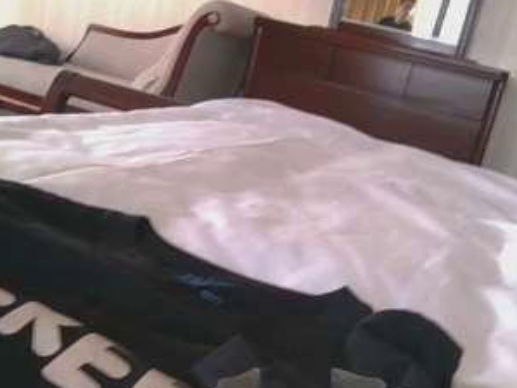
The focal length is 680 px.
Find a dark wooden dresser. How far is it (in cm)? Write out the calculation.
Location: (414, 97)
Opposite edges: (254, 52), (493, 119)
Size in the image = √((493 − 254)² + (119 − 52)²) = 248 px
Actual size ≈ 112.9 cm
Distance from the camera = focal length × actual size / size in the image = 680 × 112.9 / 248 = 309.6 cm
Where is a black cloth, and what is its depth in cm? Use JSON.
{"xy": [18, 40], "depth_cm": 357.6}
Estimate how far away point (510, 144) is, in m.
3.314
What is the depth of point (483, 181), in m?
1.228
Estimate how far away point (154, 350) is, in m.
0.376
